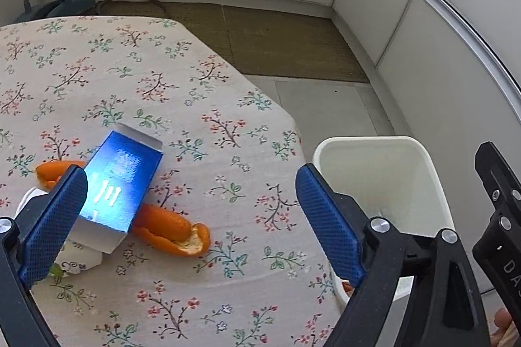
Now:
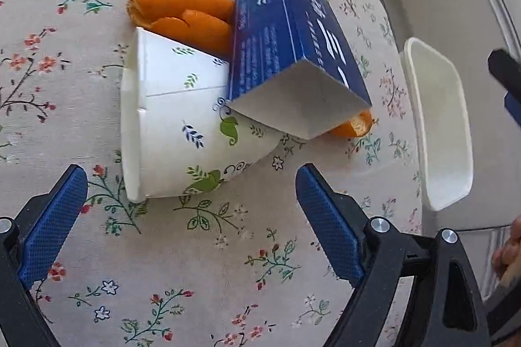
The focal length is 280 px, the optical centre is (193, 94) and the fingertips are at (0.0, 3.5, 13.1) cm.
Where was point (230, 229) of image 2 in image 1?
[84, 305]
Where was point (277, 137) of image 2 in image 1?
[97, 253]
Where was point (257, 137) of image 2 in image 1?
[78, 249]
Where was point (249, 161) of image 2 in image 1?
[83, 264]
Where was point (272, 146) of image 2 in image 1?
[98, 258]
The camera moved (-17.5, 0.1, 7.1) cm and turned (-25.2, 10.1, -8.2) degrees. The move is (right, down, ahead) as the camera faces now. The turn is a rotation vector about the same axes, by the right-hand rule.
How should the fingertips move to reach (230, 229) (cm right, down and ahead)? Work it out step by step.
Same point in image 1: (84, 305)
Lens distortion: too large to triangulate
Estimated depth ≈ 14.9 cm
Right of the camera ≈ 2.2 cm
Down from the camera ≈ 7.9 cm
Offset = (right, down, depth) − fingertips = (2.2, 7.9, 14.9) − (0.0, 3.5, 13.1) = (2.2, 4.4, 1.8) cm
Would closing now pinch that exact spot? no
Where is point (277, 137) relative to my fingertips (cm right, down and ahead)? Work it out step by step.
Same point in image 1: (97, 253)
Lens distortion: too large to triangulate
Estimated depth ≈ 14.4 cm
Right of the camera ≈ 4.5 cm
Down from the camera ≈ 2.3 cm
Offset = (right, down, depth) − fingertips = (4.5, 2.3, 14.4) − (0.0, 3.5, 13.1) = (4.5, -1.2, 1.3) cm
Would closing now pinch that exact spot? no
